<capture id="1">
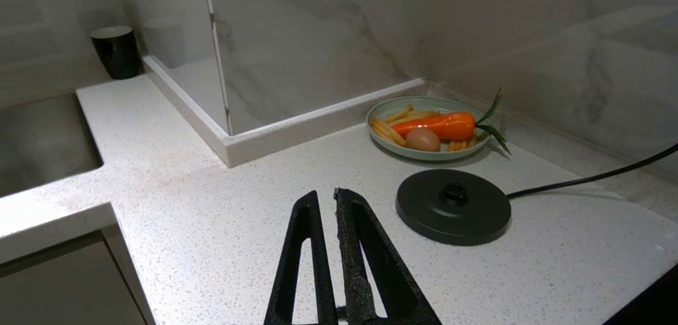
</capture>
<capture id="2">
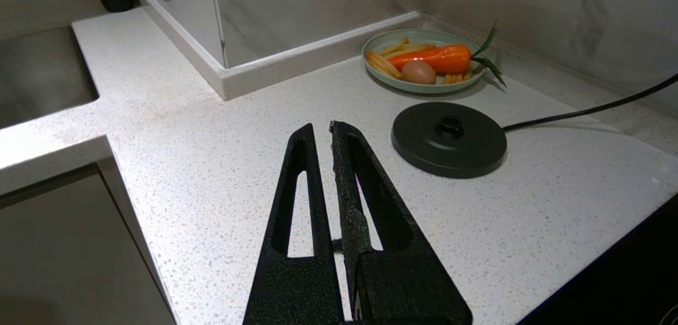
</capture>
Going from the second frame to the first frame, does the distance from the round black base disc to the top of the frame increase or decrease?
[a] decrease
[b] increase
b
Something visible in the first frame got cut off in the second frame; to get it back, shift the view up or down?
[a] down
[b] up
b
